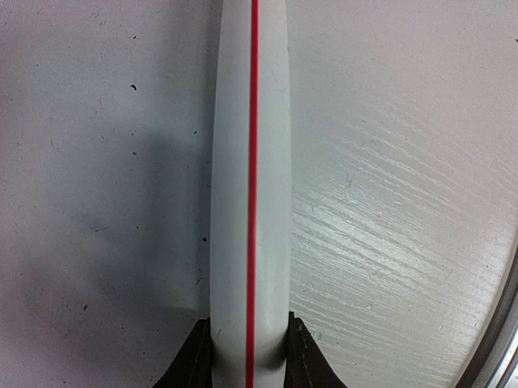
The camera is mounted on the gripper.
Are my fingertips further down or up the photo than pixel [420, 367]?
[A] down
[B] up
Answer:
B
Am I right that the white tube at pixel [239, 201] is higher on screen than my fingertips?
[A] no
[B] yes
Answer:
B
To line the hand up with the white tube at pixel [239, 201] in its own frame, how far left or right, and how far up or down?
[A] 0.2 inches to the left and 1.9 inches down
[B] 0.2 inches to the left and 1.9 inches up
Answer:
B
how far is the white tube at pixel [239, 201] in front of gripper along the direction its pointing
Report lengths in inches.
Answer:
0.4 inches
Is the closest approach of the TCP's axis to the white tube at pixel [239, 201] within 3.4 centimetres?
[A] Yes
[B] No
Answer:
B
